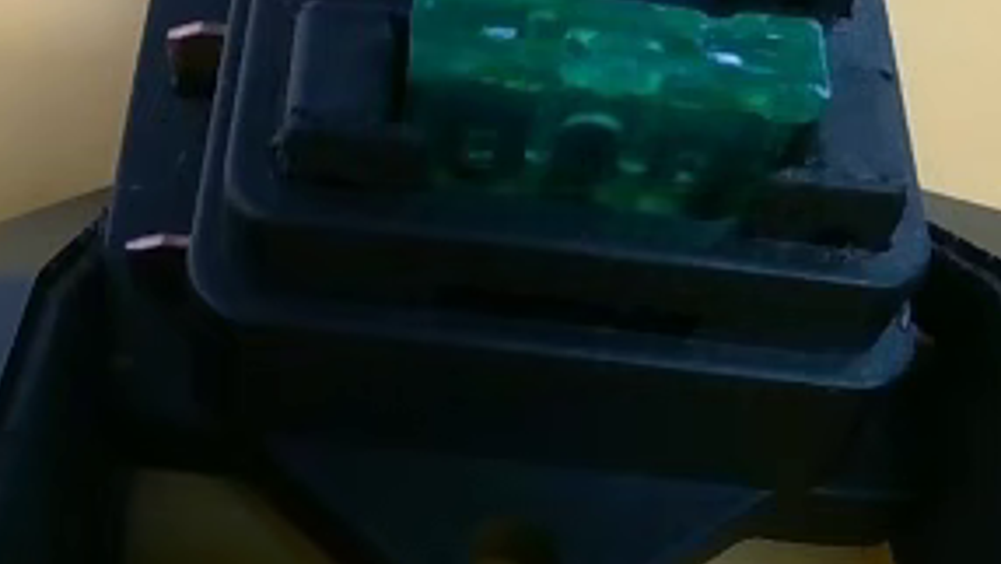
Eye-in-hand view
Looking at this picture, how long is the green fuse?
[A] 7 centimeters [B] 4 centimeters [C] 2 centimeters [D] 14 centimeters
C
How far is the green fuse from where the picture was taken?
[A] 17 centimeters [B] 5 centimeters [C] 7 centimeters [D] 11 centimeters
C
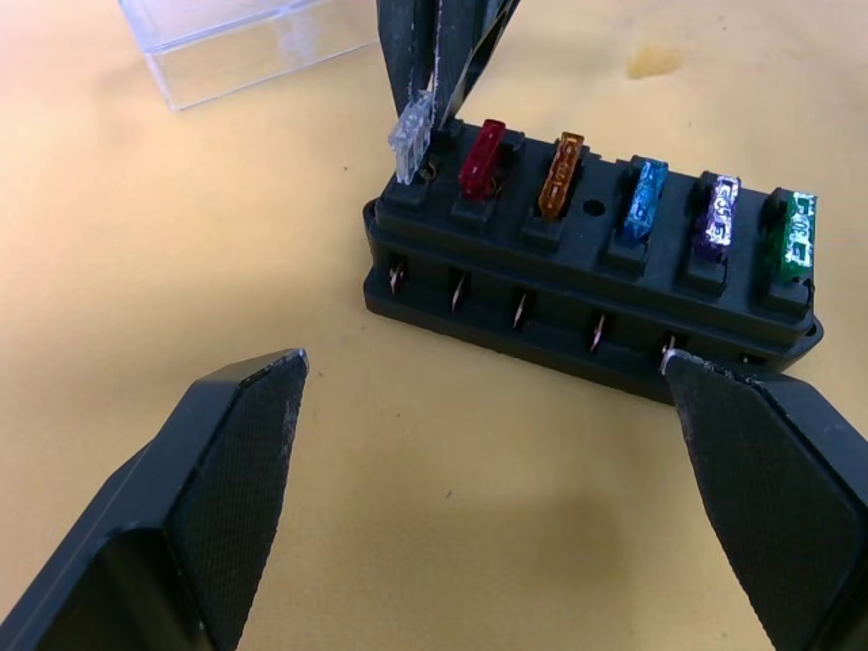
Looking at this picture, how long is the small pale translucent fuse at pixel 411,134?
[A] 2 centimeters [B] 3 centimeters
A
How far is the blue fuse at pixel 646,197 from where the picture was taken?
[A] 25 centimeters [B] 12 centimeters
B
